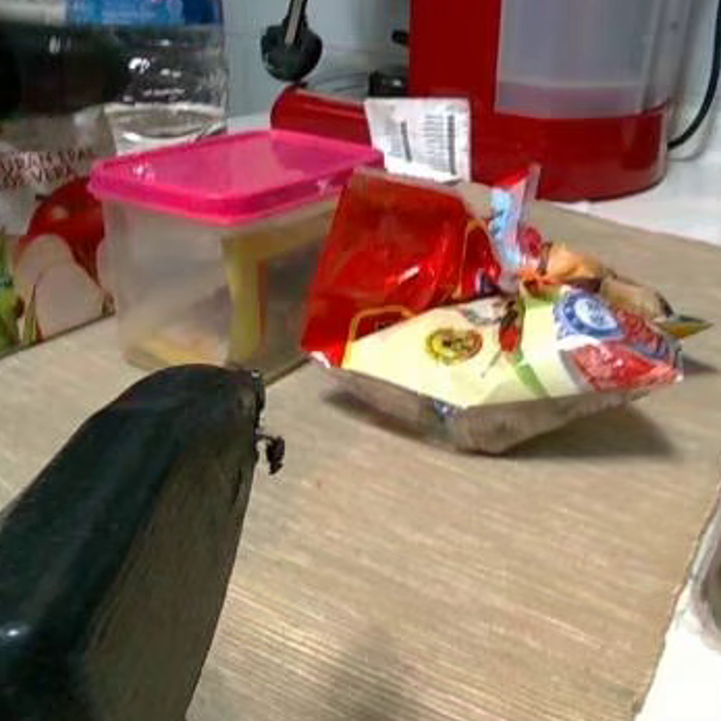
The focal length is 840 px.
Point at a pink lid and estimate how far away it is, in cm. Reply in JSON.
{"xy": [242, 177], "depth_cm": 25.1}
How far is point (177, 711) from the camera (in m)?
0.08
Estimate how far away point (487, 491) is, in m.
0.22
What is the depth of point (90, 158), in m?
0.29
